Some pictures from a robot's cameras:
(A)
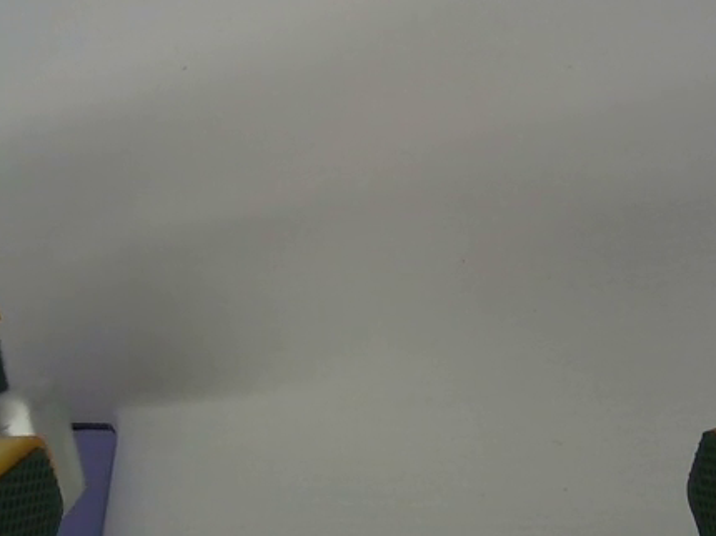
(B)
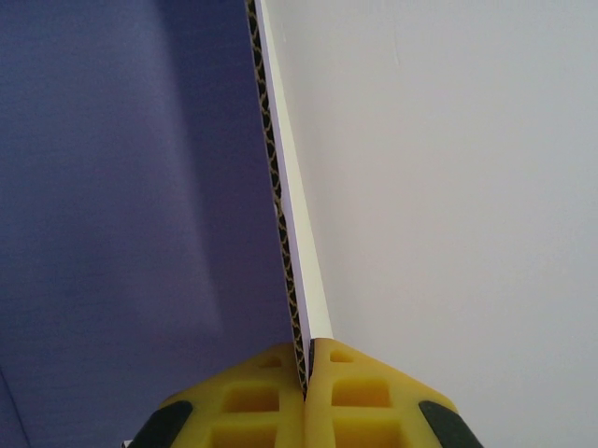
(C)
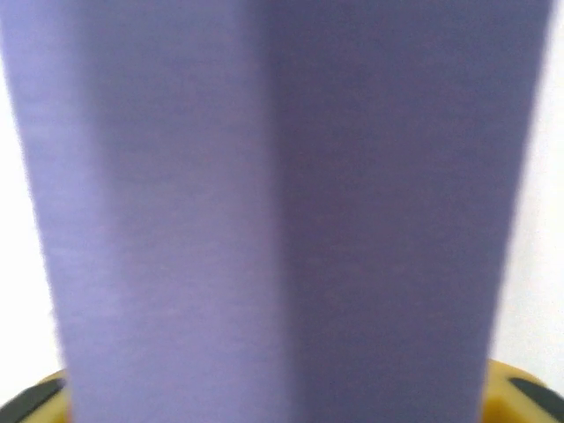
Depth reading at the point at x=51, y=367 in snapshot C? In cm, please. 13.4 cm
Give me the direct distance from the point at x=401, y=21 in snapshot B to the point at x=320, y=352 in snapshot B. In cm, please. 9.8 cm
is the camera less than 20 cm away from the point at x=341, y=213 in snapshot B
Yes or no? Yes
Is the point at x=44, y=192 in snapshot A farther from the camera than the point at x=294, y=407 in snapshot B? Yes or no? Yes
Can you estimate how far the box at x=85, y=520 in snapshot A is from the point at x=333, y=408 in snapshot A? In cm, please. 11.9 cm
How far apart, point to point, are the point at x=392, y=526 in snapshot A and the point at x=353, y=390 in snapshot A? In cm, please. 5.0 cm
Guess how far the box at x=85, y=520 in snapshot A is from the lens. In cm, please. 28.2 cm
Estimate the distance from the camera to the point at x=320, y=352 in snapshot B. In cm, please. 8.3 cm
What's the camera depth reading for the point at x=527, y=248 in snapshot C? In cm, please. 16.3 cm
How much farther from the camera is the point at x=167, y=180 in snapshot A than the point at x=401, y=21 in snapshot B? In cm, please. 22.2 cm
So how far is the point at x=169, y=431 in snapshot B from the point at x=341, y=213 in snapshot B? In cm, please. 8.5 cm
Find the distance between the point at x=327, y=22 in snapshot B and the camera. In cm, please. 11.0 cm
